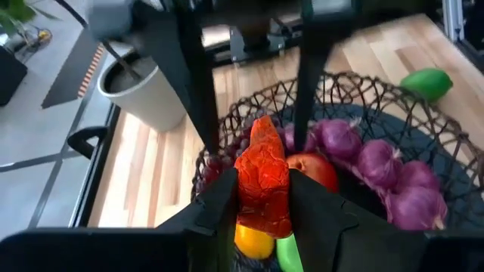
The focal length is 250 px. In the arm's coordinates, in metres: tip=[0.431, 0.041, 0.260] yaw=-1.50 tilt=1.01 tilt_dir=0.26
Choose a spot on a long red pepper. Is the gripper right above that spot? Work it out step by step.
Long red pepper: at (263, 181)
Going straight down, the gripper lands at: (266, 180)
Offset right in the image ≈ 0.001 m
Offset up in the image ≈ -0.008 m
Image right, in the arm's axes = (cos(yaw), sin(yaw)) = (cos(-1.50), sin(-1.50)) = (0.071, -0.997)
Image up, in the arm's axes = (-sin(yaw), cos(yaw)) = (0.997, 0.071)
Move = offset right × image right + offset up × image up = 0.001 × (0.071, -0.997) + (-0.008) × (0.997, 0.071) = (-0.008, -0.002) m
Goal = tip + move = (0.431, 0.041) + (-0.008, -0.002) = (0.423, 0.039) m
Length of the move = √((-0.008)² + (-0.002)²) = 0.008 m
Lined up (within 0.02 m)? 0.008 < 0.02, so yes
